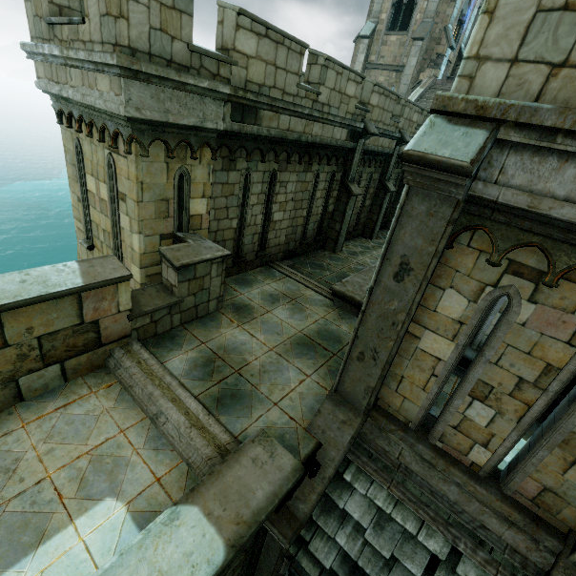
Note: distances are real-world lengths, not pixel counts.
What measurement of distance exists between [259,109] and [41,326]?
5894 mm

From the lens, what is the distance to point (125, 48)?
14.9 feet

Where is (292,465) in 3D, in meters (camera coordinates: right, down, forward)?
(0.06, 2.34, 4.07)

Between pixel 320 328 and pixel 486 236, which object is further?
pixel 320 328

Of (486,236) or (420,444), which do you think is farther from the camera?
(420,444)

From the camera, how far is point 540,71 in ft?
8.43

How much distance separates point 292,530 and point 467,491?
2.49 meters

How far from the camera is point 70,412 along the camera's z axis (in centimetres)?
475

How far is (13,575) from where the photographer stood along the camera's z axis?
319cm

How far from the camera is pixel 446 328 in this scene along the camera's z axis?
12.7ft

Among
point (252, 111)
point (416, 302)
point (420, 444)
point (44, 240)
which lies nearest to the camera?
point (416, 302)

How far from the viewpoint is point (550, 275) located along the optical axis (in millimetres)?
3019

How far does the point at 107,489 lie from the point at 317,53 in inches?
391

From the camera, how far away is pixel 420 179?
3.15 metres

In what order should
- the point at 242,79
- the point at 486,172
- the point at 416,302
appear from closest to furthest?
the point at 486,172 → the point at 416,302 → the point at 242,79

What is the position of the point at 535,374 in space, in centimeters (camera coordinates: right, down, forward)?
(277, 96, 341)

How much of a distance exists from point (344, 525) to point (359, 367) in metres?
2.57

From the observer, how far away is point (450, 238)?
3495mm

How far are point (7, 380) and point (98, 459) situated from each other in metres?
1.78

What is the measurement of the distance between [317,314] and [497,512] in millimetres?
5019

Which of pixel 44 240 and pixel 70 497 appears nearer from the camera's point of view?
pixel 70 497

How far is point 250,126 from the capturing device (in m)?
6.87

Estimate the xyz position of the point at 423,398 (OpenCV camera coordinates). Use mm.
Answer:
(1932, 1560, 4350)
